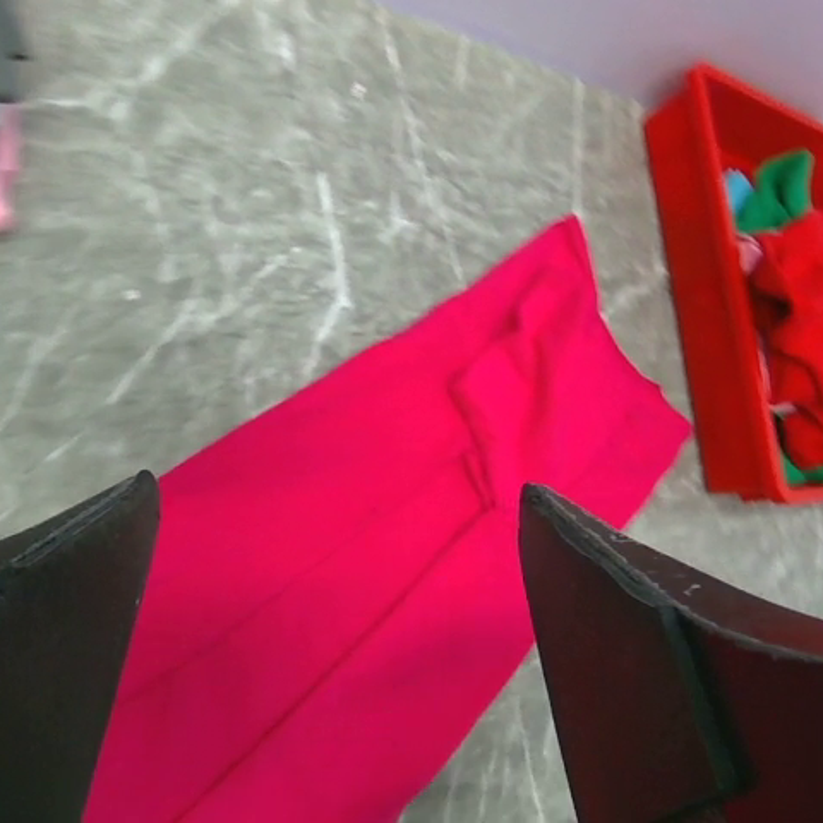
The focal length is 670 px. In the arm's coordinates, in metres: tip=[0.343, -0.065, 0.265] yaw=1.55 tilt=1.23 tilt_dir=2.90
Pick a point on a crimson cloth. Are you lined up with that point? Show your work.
Crimson cloth: pixel (333, 624)
Going straight down, the gripper lands at: (108, 558)
Gap right in the image: about 0.137 m
Gap up in the image: about -0.033 m
Image right, in the arm's axes = (cos(yaw), sin(yaw)) = (cos(1.55), sin(1.55)) = (0.021, 1.000)
Image up, in the arm's axes = (-sin(yaw), cos(yaw)) = (-1.000, 0.021)
Move = gap right * image right + gap up * image up = 0.137 * (0.021, 1.000) + (-0.033) * (-1.000, 0.021) = (0.036, 0.136) m
Goal = tip + move = (0.343, -0.065) + (0.036, 0.136) = (0.379, 0.071) m
Length of the move = sqrt(0.036^2 + 0.136^2) = 0.141 m
Lined up (within 0.02 m)? 0.141 >= 0.02, so no
